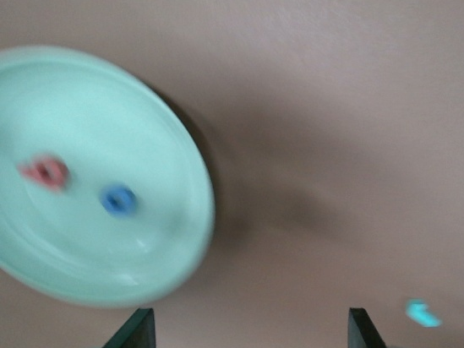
- Gripper-to-green plate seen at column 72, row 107 alignment offset, please.
Options: 13.9 centimetres right, then 11.7 centimetres down | 13.9 centimetres left, then 11.7 centimetres down | 13.9 centimetres left, then 11.7 centimetres up | 13.9 centimetres right, then 11.7 centimetres up
- 13.9 centimetres left, then 11.7 centimetres up
- What distance along the pointing axis separates the jaws from the green plate?
Options: 13.3 centimetres | 20.4 centimetres | 8.7 centimetres | 5.7 centimetres
- 8.7 centimetres
